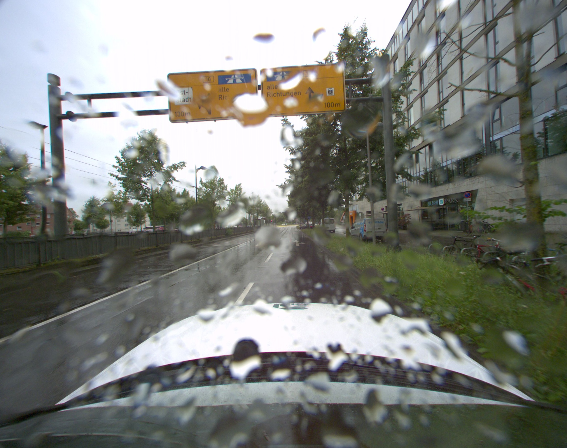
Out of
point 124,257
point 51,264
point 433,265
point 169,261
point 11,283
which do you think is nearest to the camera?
point 433,265

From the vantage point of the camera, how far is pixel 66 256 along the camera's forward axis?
7.38m

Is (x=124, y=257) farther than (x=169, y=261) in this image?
No

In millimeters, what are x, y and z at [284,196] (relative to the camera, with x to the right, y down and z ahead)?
(-299, -2813, 23299)

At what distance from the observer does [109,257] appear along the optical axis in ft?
29.3

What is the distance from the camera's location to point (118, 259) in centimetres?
898

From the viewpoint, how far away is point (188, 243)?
1579 cm

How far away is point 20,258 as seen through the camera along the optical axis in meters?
6.13

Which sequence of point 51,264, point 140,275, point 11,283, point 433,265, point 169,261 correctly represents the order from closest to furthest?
1. point 433,265
2. point 11,283
3. point 51,264
4. point 140,275
5. point 169,261

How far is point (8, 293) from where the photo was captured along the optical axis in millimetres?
5711

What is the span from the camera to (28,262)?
247 inches

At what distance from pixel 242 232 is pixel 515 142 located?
1292 inches

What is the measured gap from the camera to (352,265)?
7065mm

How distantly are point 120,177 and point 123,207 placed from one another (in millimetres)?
15026

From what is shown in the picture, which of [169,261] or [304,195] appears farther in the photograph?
[304,195]

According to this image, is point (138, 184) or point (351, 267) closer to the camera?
point (351, 267)

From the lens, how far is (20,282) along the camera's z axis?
5.56 m

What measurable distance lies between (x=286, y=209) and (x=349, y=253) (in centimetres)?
5701

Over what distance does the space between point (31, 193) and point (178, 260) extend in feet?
84.4

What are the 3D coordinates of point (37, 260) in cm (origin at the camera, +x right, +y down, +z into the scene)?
(-772, 114, 656)

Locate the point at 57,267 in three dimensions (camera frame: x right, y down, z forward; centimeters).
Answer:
(-750, 144, 693)

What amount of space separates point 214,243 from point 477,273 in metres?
18.0

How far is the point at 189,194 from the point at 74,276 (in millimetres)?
62146
